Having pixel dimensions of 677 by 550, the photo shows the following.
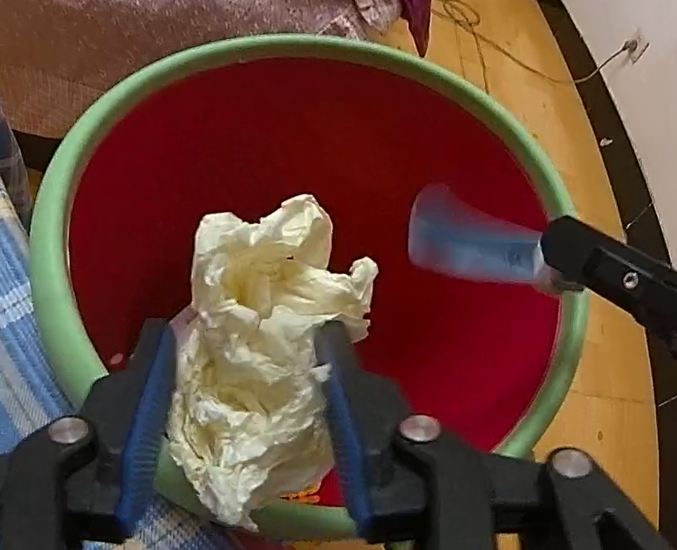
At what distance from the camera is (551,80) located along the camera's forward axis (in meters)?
1.540

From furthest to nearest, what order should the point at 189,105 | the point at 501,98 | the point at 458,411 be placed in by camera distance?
1. the point at 501,98
2. the point at 458,411
3. the point at 189,105

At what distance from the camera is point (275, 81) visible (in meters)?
0.261

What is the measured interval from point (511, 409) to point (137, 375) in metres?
0.172

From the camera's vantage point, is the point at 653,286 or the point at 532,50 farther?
the point at 532,50

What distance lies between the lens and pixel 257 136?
28.6 centimetres

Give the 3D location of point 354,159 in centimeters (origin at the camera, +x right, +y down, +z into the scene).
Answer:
(1.1, -7.1, 31.2)

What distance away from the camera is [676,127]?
3.598 ft

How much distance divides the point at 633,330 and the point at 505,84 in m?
0.806

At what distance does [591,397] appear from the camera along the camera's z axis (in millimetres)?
944

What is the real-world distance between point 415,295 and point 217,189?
0.152 m

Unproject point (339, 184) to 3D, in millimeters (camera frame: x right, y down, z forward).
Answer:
(1, -59, 329)

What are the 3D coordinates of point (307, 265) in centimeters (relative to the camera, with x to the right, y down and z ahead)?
(-0.8, -0.2, 12.9)

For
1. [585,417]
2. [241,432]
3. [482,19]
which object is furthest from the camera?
[482,19]

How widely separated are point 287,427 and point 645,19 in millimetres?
1677

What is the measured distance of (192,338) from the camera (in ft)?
0.380

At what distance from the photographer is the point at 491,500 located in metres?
0.069

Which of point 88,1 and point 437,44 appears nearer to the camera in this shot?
point 88,1

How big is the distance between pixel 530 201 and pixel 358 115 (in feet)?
0.364

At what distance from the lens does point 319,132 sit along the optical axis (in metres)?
0.297

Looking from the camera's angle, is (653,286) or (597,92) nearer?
(653,286)

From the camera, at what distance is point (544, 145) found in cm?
131.4

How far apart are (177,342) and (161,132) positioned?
0.160 meters
